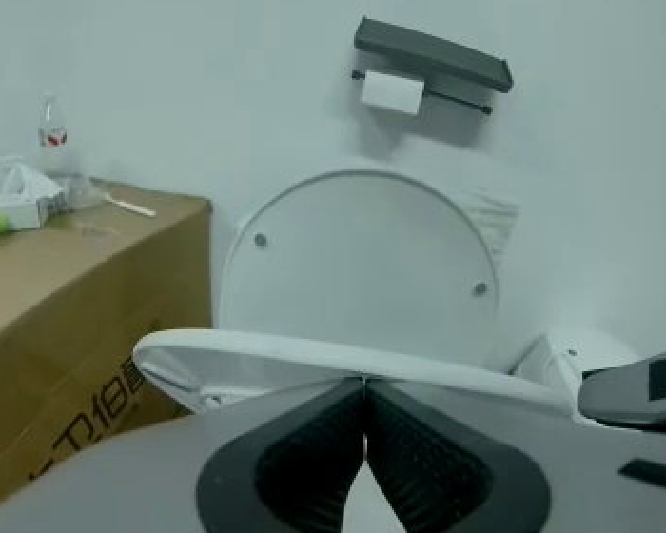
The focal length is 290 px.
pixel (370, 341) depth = 36.4 centimeters
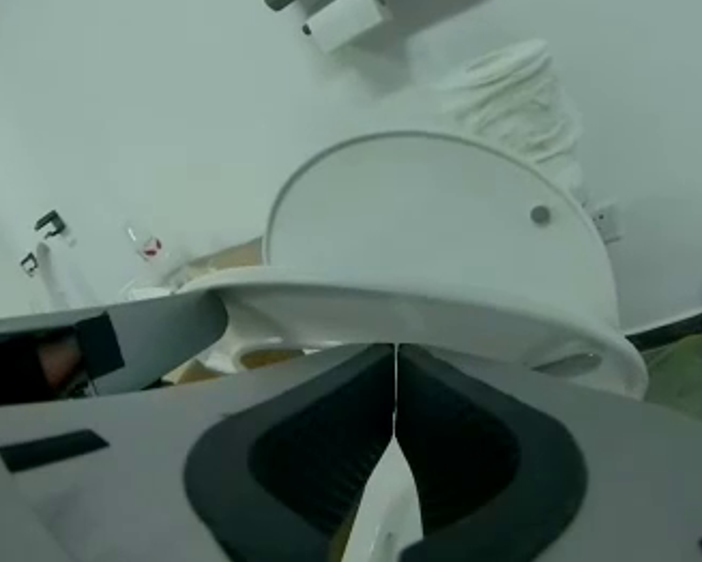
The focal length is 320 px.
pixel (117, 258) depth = 124.6 centimeters
